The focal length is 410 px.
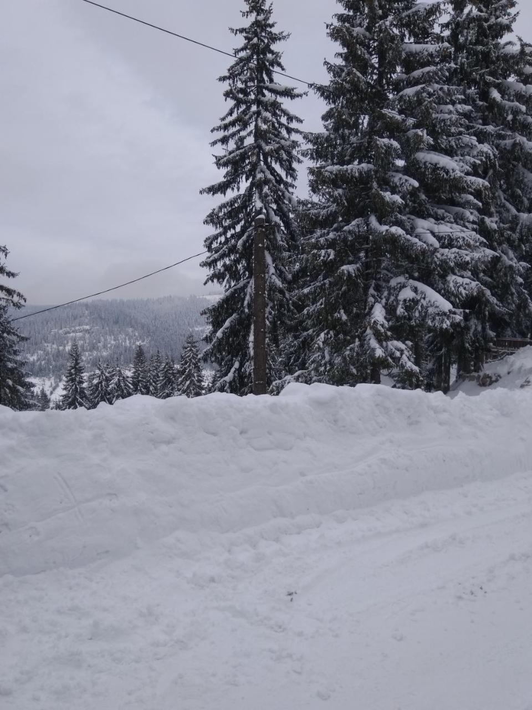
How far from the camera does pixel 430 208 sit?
1326 centimetres

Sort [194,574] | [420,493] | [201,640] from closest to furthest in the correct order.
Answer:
[201,640] < [194,574] < [420,493]

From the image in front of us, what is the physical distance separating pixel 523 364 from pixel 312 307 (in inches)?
335

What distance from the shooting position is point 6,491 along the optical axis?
4.30 metres

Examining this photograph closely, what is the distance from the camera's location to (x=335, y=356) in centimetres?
1268

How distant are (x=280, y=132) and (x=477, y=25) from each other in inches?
351

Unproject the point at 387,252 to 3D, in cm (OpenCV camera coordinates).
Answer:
(364, -309, 1220)

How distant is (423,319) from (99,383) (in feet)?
161

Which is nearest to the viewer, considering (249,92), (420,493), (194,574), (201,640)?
(201,640)

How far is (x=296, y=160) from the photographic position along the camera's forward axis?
1562 cm

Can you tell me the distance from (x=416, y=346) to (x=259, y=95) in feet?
36.4

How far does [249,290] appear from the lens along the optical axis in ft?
47.3

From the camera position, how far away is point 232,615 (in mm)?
3713

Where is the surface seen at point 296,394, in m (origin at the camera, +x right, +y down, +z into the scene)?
(0.53, 0.69, 7.10)

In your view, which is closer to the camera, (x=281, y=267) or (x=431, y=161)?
(x=431, y=161)

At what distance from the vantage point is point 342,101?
12.5 meters

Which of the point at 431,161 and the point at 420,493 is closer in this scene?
the point at 420,493

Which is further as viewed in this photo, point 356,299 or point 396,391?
point 356,299

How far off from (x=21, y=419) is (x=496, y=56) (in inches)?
806

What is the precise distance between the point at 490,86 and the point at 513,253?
655cm

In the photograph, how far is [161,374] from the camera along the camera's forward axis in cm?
5512

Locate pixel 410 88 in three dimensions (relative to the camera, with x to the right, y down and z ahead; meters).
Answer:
(4.18, -7.70, 11.74)

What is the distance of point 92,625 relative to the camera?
3.44m
